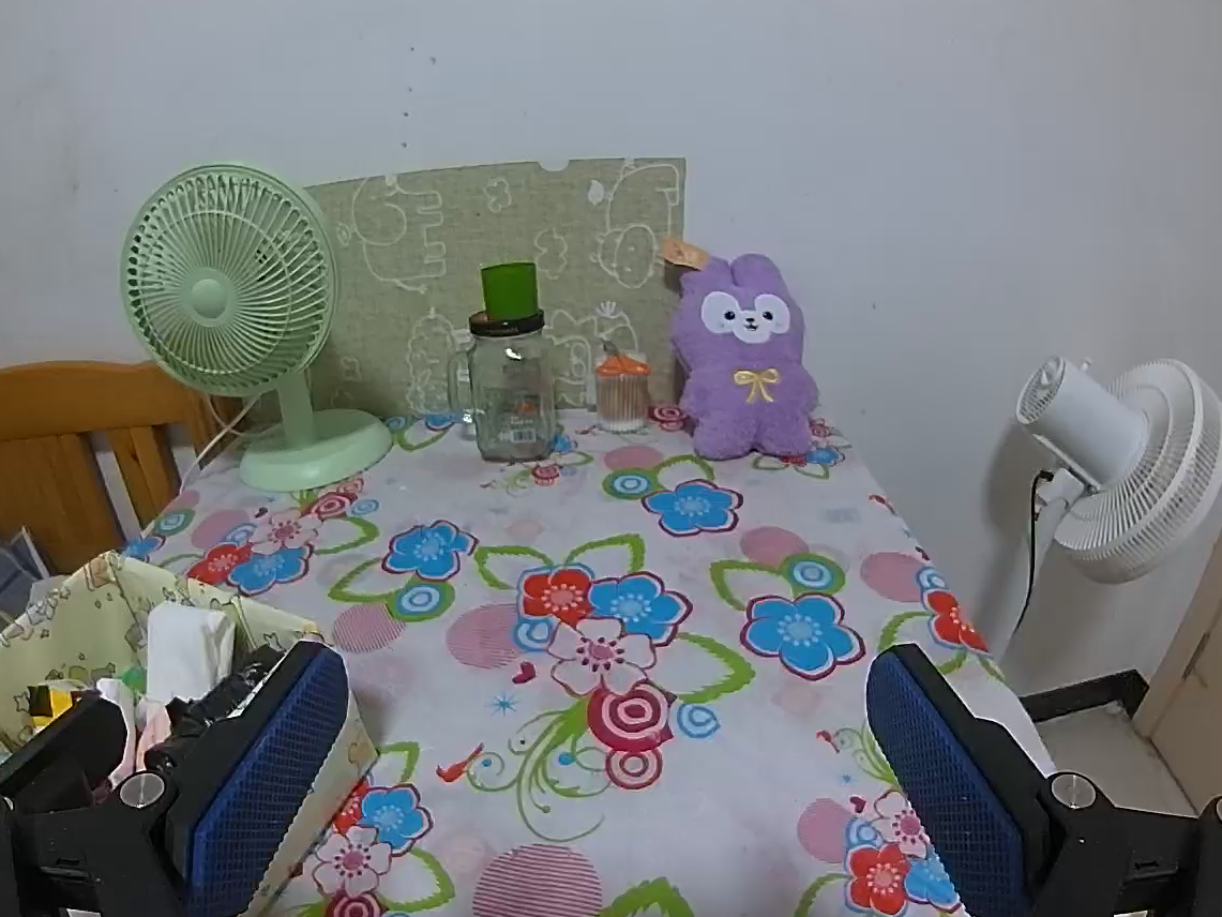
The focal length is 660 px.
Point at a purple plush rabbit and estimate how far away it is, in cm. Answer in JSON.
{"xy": [748, 361], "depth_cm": 61.8}
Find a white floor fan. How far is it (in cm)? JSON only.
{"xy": [1115, 461], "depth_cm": 59.0}
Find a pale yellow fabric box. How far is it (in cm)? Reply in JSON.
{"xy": [65, 643], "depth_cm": 28.8}
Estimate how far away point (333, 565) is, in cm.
49.1
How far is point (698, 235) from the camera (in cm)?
68.6
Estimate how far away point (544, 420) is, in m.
0.637
